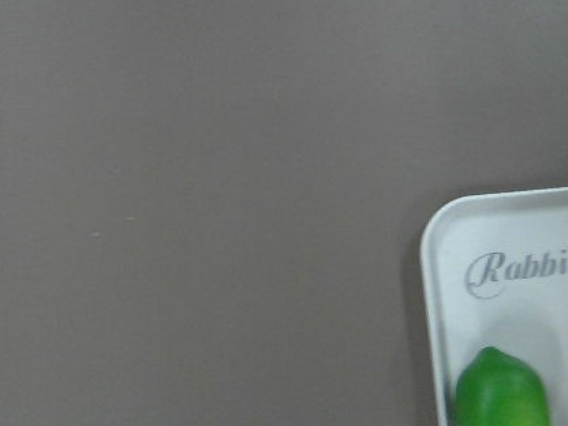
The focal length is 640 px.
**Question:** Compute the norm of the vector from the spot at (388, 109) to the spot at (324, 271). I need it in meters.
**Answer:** 0.111

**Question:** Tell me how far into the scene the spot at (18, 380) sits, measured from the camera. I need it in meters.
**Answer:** 0.361

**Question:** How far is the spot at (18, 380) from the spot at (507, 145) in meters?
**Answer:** 0.327

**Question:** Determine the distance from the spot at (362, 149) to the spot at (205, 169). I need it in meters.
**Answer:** 0.099

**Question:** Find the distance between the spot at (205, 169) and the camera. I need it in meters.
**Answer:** 0.386

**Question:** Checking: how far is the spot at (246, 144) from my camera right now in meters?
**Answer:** 0.391

